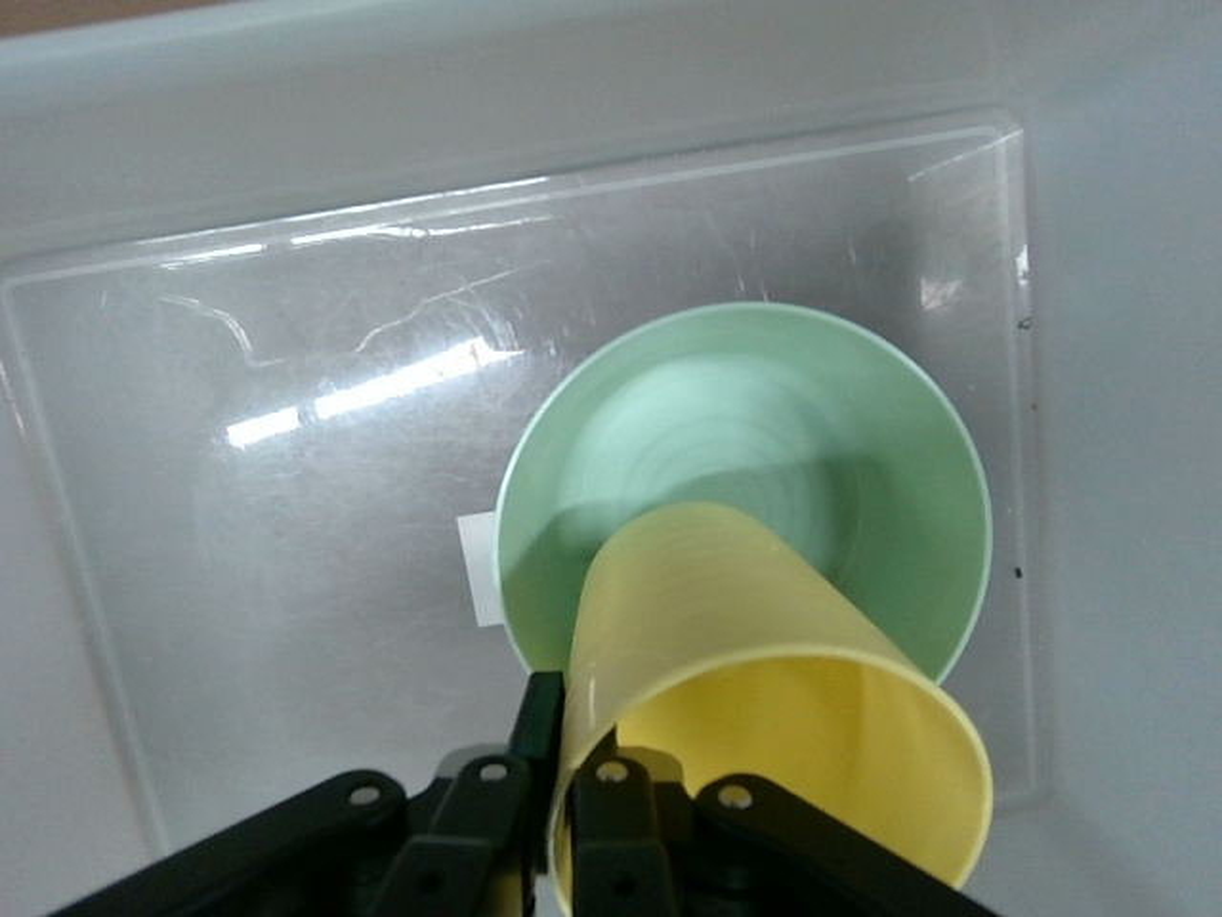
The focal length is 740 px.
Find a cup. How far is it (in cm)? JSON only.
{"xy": [722, 658], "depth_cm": 12.0}
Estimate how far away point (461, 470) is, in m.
0.217
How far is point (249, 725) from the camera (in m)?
0.230
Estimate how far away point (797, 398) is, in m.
0.211
